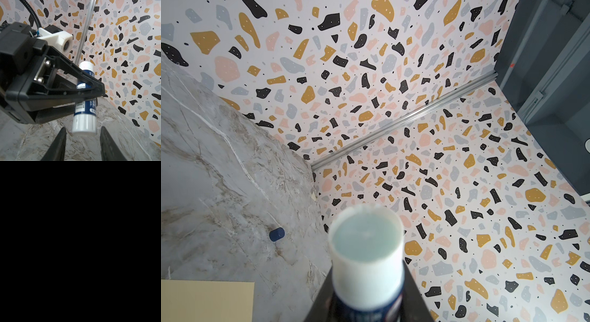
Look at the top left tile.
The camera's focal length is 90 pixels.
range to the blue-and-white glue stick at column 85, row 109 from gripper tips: 23 millimetres
